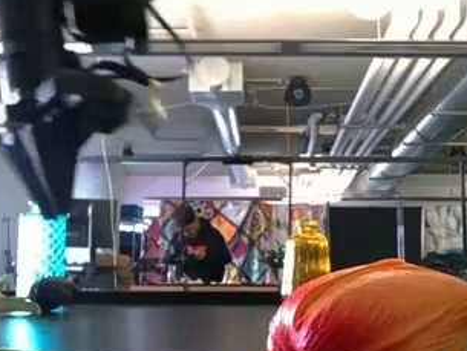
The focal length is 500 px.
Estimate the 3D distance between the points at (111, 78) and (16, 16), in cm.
11.3
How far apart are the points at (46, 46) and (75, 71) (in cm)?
8.1
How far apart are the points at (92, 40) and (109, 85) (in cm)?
10.0
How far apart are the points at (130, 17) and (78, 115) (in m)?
0.107
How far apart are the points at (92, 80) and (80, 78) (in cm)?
1.0
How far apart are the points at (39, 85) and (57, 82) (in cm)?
2.0
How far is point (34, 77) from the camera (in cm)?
42.1
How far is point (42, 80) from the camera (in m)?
0.367
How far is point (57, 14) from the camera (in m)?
0.442
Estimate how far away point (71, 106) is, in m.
0.406
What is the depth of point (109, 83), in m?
0.392
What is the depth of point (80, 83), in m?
0.375
